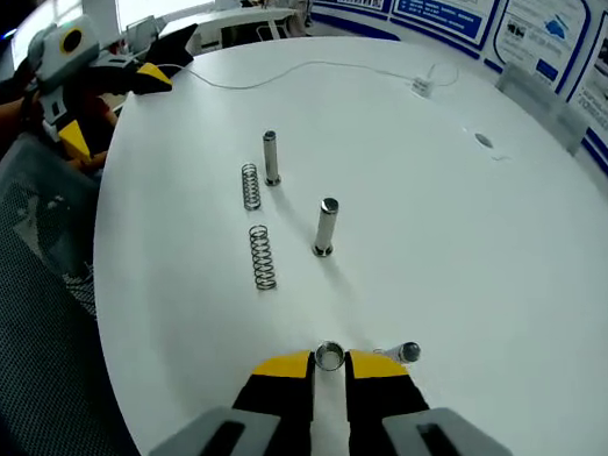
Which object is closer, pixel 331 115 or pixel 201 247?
pixel 201 247

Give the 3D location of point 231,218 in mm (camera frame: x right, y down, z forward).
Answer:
(-67, -9, 221)

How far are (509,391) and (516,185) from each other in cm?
30.5

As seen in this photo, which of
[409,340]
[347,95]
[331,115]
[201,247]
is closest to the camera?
[409,340]

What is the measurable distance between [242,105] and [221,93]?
77 millimetres

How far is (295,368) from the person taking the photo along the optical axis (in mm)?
84

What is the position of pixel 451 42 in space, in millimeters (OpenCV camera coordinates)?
(1252, -1704, 1427)

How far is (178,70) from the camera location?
48.8 cm

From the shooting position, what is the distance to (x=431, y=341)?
0.158m

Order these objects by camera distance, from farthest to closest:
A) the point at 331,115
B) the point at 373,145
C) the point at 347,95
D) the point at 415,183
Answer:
1. the point at 347,95
2. the point at 331,115
3. the point at 373,145
4. the point at 415,183

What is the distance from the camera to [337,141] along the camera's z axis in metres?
0.290

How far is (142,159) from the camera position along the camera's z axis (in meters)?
0.274

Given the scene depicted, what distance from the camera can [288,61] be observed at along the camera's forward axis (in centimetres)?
48.1

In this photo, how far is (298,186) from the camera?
0.244 meters

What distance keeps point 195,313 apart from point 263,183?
14.1cm

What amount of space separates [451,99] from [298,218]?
18.98 inches

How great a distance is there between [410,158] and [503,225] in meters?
0.147

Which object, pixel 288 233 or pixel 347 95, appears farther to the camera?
pixel 347 95

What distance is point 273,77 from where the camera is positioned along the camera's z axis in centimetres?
41.2

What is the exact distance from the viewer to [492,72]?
4.114ft

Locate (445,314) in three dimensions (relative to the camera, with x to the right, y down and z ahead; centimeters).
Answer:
(11.6, 7.2, 17.0)

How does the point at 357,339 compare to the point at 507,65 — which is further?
the point at 507,65

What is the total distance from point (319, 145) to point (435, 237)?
0.553 feet
